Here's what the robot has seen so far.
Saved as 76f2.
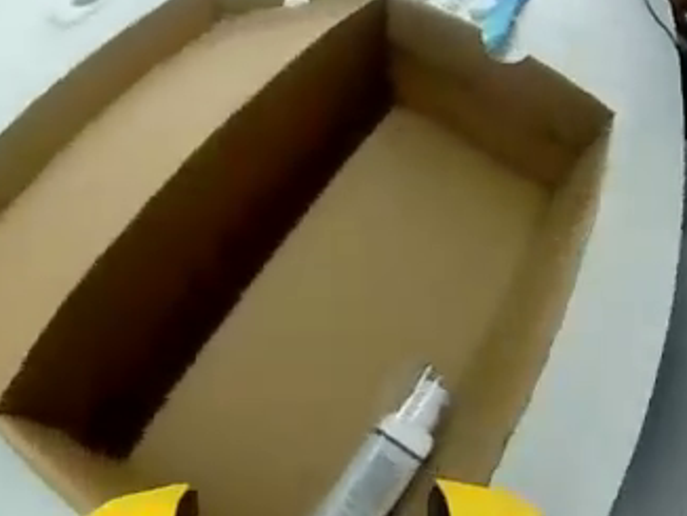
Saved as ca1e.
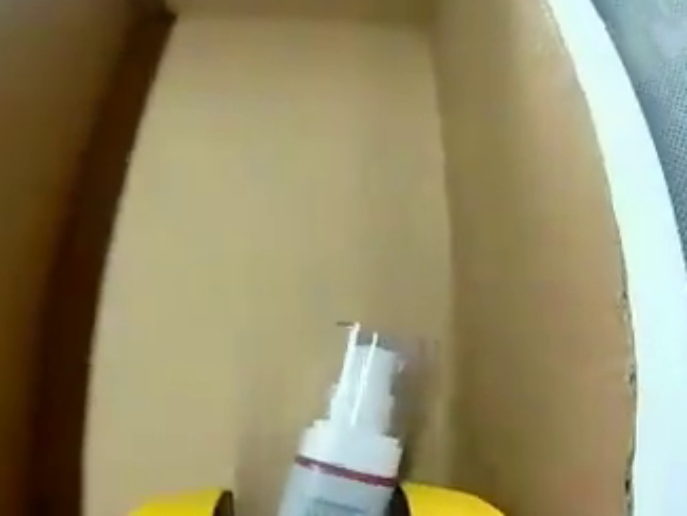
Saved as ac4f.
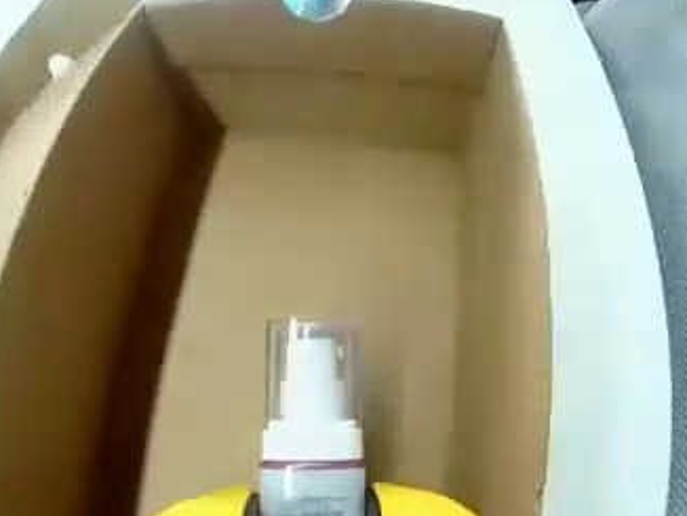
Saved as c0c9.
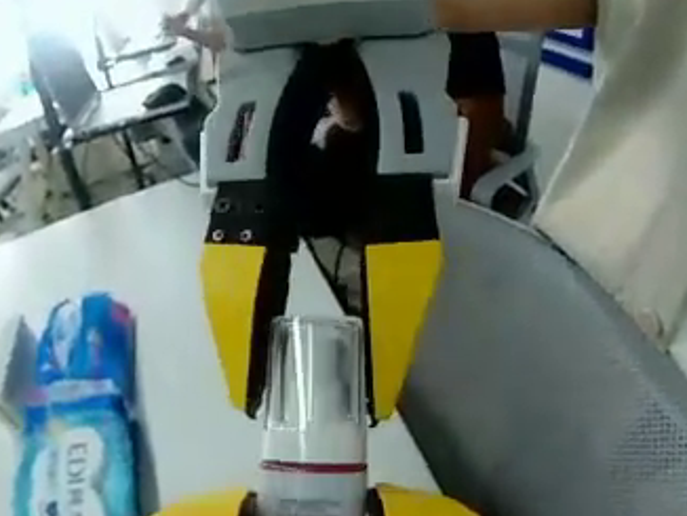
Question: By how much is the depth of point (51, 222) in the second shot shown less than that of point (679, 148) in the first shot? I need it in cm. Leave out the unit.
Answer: 21

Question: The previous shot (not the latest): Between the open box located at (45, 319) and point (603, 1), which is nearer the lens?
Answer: open box located at (45, 319)

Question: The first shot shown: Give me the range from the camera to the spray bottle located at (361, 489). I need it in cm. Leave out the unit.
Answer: 17

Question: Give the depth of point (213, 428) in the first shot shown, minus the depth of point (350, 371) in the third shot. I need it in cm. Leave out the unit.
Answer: 8

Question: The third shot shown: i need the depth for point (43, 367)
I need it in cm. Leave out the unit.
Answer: 12

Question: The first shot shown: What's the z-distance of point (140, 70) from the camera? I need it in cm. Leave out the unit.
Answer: 28

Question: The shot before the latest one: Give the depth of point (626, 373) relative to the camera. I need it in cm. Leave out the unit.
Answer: 19

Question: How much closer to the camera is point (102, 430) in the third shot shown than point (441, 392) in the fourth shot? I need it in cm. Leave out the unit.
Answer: 18

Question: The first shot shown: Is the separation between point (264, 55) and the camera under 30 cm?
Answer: yep

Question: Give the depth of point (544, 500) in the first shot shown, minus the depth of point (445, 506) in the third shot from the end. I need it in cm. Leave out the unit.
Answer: 11

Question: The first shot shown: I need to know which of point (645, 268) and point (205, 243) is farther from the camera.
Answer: point (645, 268)

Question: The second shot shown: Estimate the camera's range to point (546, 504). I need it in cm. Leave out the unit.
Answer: 8

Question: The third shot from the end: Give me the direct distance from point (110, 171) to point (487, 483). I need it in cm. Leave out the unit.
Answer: 17

